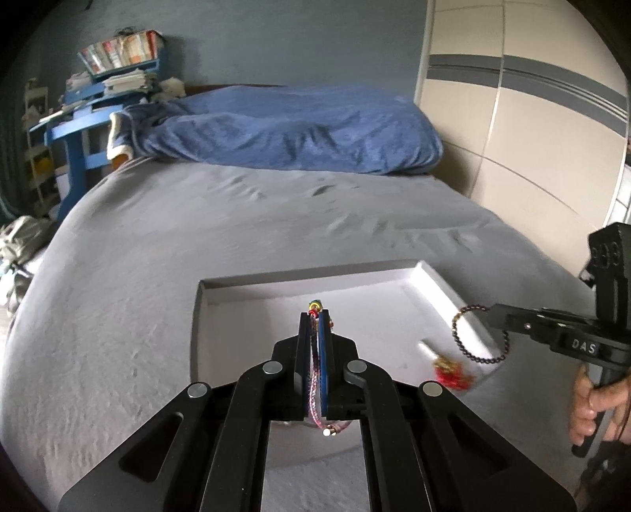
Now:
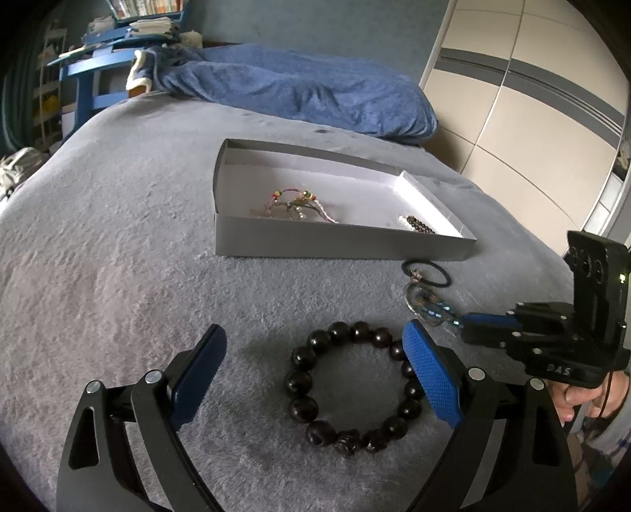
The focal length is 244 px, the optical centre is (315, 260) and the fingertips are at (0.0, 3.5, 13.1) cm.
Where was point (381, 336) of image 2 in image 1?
out of view
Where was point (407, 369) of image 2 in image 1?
out of view
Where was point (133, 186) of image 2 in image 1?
[116, 357]
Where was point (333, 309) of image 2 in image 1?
out of view
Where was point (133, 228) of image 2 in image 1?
[132, 430]
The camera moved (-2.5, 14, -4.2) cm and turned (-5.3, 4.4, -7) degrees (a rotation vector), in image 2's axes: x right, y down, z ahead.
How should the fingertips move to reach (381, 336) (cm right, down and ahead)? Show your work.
Match in image 1: out of view, so can't triangulate
Depth ~ 14.4 cm
Right of the camera ~ 4.1 cm
Down from the camera ~ 4.8 cm
Offset = (right, down, depth) - fingertips = (4.1, 4.8, 14.4) - (0.0, 3.5, 13.1) = (4.1, 1.3, 1.3) cm
Between the fingers? maybe
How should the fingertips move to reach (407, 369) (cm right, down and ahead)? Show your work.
Match in image 1: out of view, so can't triangulate
Depth ~ 12.9 cm
Right of the camera ~ 5.6 cm
Down from the camera ~ 6.6 cm
Offset = (right, down, depth) - fingertips = (5.6, 6.6, 12.9) - (0.0, 3.5, 13.1) = (5.6, 3.1, -0.2) cm
Between the fingers? no
